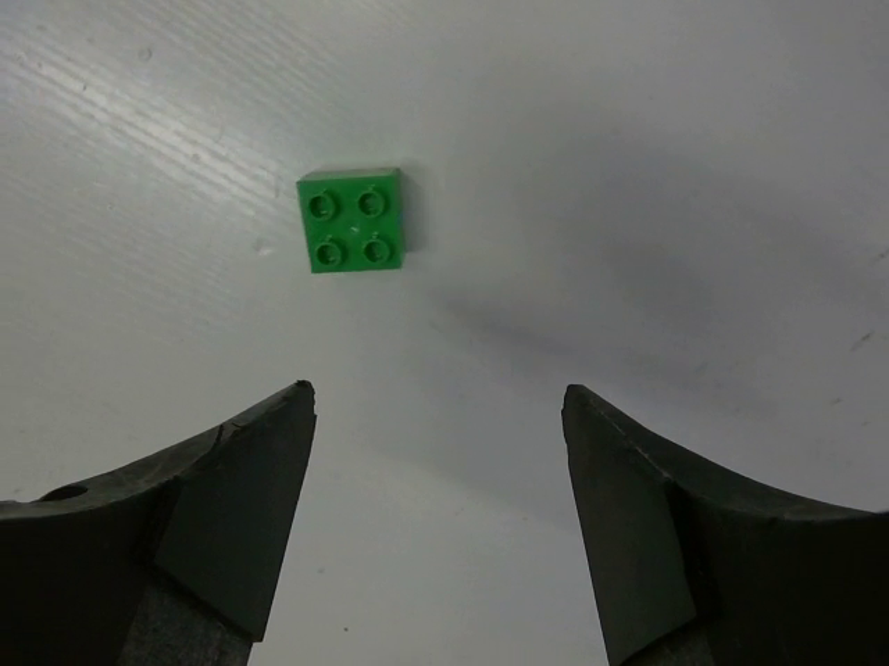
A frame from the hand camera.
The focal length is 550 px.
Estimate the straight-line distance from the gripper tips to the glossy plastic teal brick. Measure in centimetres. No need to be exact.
about 7 cm
